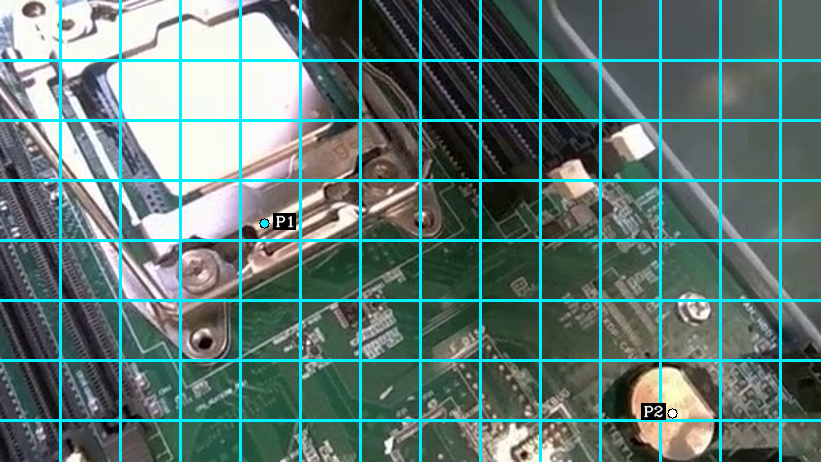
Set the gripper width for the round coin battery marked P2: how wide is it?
Approx. 2.0 centimetres

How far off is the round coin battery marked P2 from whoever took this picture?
Approx. 13.5 centimetres

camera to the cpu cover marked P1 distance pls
Approx. 13.5 centimetres

